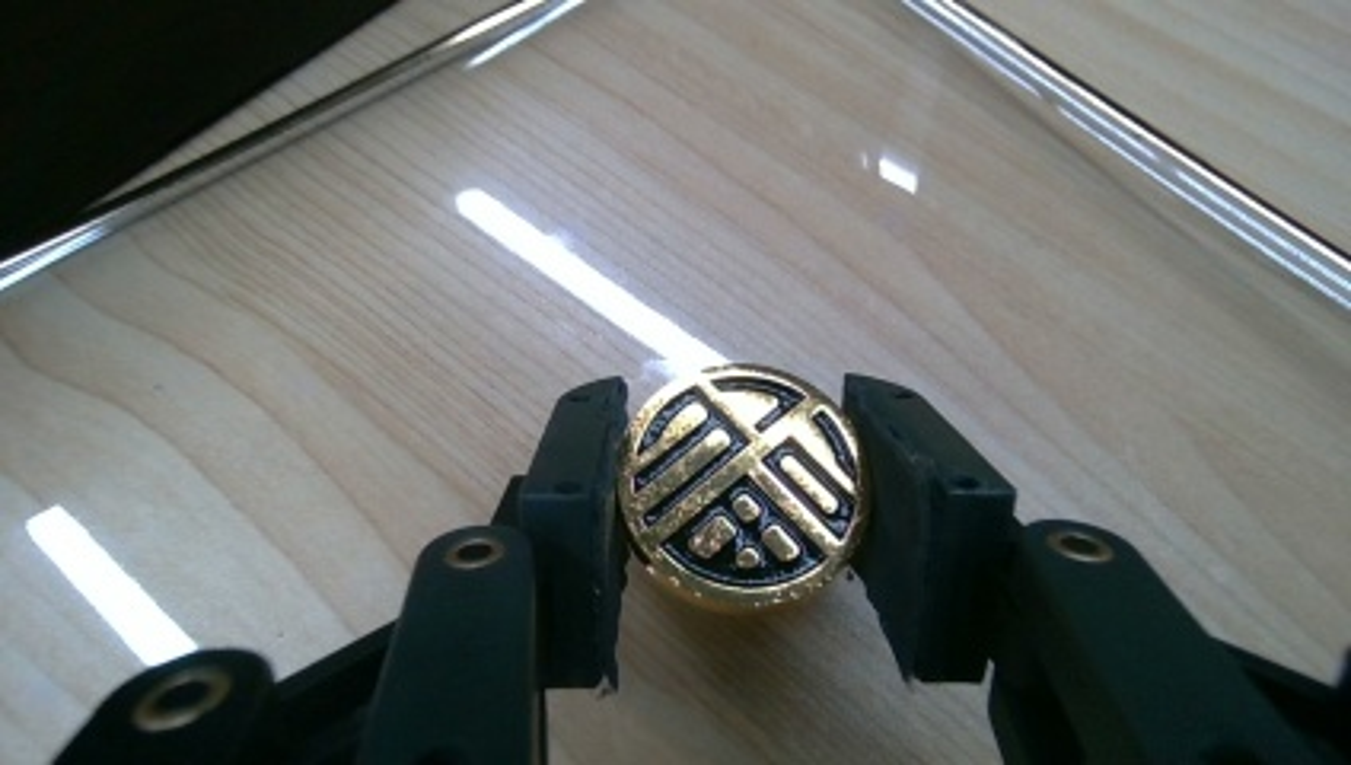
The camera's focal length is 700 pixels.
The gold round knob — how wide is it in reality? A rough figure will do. 0.03 meters.
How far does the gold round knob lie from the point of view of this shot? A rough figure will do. 0.09 meters.
